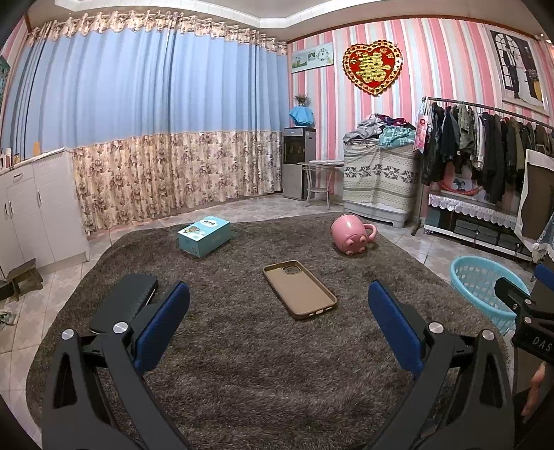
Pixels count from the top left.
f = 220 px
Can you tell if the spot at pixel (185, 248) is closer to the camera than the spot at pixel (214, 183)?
yes

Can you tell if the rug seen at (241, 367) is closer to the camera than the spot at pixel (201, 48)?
yes

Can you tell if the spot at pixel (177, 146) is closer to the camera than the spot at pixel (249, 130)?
yes

